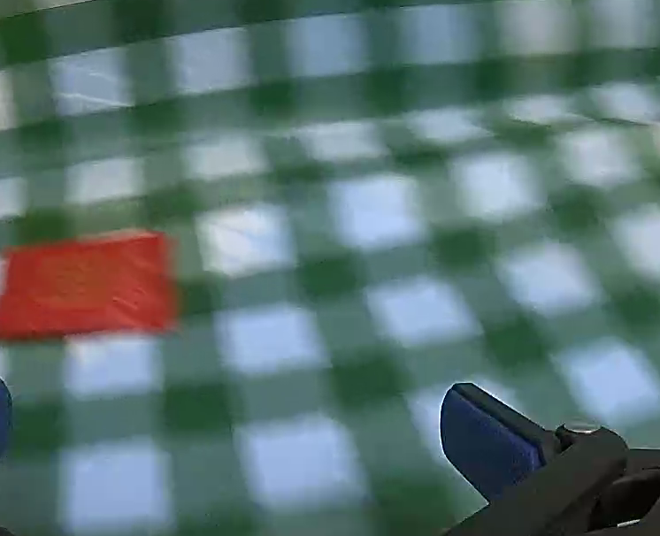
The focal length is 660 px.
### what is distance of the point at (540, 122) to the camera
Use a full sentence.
The picture puts the point at (540, 122) at a depth of 13.4in.

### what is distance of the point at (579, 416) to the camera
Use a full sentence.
The picture puts the point at (579, 416) at a depth of 8.4in.

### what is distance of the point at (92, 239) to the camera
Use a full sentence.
The picture puts the point at (92, 239) at a depth of 11.2in.

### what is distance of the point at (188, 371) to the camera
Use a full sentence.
The picture puts the point at (188, 371) at a depth of 9.1in.

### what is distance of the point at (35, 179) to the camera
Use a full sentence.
The picture puts the point at (35, 179) at a depth of 12.0in.

